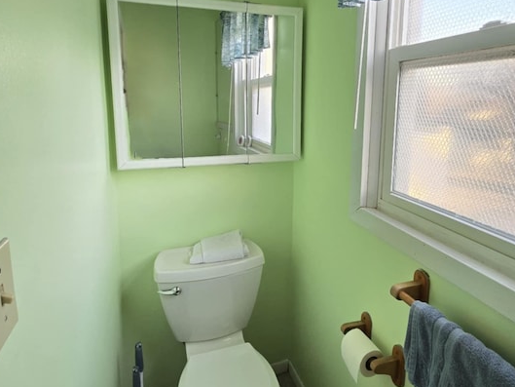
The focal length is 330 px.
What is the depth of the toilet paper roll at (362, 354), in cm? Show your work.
Endpoints: (350, 330), (372, 375)
Physical span ≈ 15.9 cm
Span in pixels = √((372 - 350)² + (375 - 330)²) = 50 px
Depth = focal length · physical span / span in pixels = 330 · 15.9 / 50 = 104.9 cm
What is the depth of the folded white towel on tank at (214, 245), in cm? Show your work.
Endpoints: (189, 257), (247, 246)
Physical span ≈ 26.6 cm
Span in pixels = √((247 - 189)² + (257 - 246)²) = 59 px
Depth = focal length · physical span / span in pixels = 330 · 26.6 / 59 = 148.8 cm
